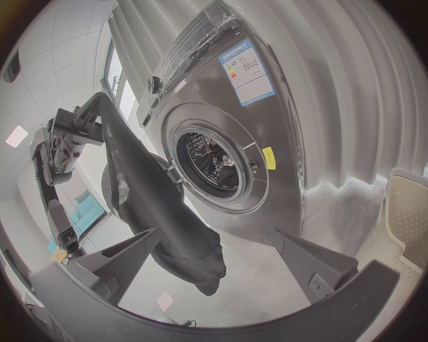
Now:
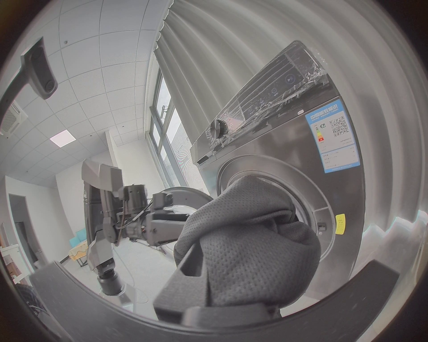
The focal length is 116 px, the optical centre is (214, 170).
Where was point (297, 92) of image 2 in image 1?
[209, 39]
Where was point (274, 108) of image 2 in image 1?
[193, 56]
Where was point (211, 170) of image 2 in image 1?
[155, 129]
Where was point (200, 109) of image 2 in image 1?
[150, 74]
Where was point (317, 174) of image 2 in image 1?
[236, 109]
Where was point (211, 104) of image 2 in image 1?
hidden
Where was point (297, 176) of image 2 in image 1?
[220, 115]
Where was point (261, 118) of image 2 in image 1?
[184, 66]
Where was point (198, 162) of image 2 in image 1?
[143, 124]
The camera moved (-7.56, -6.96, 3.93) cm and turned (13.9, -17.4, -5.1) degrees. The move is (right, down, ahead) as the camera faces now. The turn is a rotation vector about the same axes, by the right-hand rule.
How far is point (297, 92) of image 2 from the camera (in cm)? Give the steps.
Match in image 1: (209, 39)
Lens distortion: too large to triangulate
Depth ≈ 14.2 cm
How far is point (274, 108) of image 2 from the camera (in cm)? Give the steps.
Match in image 1: (193, 56)
Lens distortion: too large to triangulate
Depth ≈ 18.8 cm
